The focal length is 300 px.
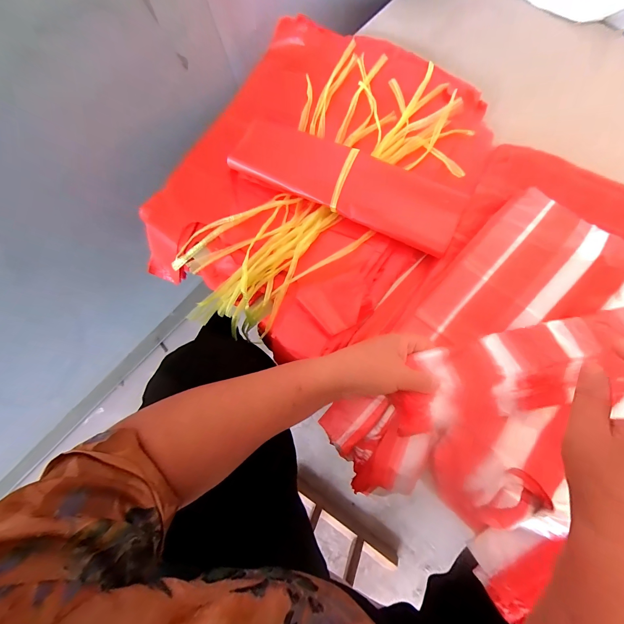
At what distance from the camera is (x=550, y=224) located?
15.86 inches

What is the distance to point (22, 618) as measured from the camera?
160 mm

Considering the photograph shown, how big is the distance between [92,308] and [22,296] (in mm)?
287

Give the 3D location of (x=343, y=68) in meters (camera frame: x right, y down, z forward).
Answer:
(0.053, -0.403, 0.503)

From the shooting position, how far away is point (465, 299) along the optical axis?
402 mm

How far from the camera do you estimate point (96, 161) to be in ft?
1.533

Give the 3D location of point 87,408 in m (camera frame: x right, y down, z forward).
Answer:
(-0.647, 0.279, 0.874)

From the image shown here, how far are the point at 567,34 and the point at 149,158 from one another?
823mm

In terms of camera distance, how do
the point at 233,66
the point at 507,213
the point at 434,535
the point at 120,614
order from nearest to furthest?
the point at 120,614, the point at 507,213, the point at 233,66, the point at 434,535

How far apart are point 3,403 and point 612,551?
1127mm

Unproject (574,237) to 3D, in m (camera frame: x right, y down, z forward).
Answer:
(0.340, -0.096, 0.392)

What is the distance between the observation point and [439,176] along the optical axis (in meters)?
0.461

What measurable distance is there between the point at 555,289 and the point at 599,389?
19.7 centimetres

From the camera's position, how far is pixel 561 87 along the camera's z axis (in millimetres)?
515

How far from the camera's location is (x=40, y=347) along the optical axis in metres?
0.699

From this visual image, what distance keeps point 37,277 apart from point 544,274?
77.1 centimetres

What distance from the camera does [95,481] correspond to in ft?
0.799

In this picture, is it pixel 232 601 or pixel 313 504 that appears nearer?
pixel 232 601

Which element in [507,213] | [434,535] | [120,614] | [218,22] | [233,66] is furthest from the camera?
[434,535]

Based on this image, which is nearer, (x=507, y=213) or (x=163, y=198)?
(x=507, y=213)

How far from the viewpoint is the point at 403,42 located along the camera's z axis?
1.804 ft

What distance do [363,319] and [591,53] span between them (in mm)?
628

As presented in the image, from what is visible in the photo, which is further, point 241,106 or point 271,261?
point 241,106
